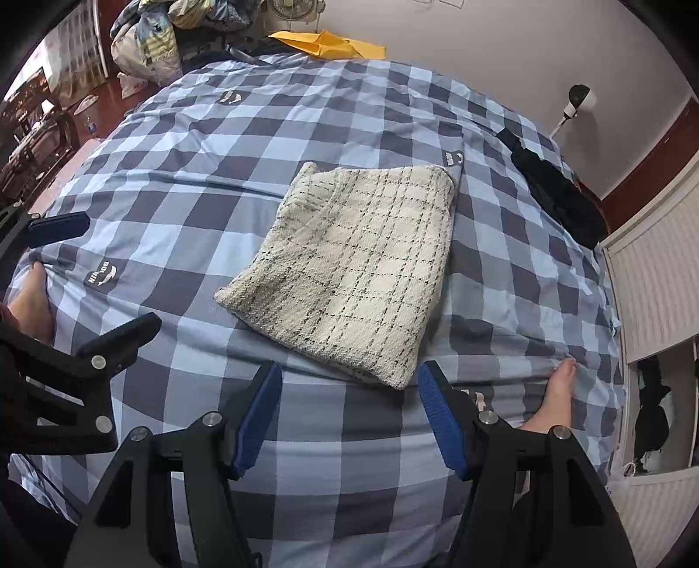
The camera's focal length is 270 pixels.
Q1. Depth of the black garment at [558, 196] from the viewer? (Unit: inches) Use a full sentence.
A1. The black garment at [558, 196] sits 21.3 inches from the camera.

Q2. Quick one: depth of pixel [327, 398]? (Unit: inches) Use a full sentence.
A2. Along the camera's viewing axis, pixel [327, 398] is 12.5 inches out.

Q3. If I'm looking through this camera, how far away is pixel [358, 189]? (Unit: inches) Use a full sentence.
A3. The photo places pixel [358, 189] at a depth of 15.0 inches.

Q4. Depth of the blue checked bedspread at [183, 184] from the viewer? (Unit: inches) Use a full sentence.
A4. The blue checked bedspread at [183, 184] sits 15.8 inches from the camera.

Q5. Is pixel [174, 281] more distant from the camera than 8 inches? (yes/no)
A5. yes

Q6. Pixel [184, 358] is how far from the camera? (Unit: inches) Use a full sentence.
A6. The camera sees pixel [184, 358] at a depth of 11.8 inches.

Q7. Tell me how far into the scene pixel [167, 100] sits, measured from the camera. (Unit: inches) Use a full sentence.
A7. Judging by eye, pixel [167, 100] is 20.0 inches from the camera.

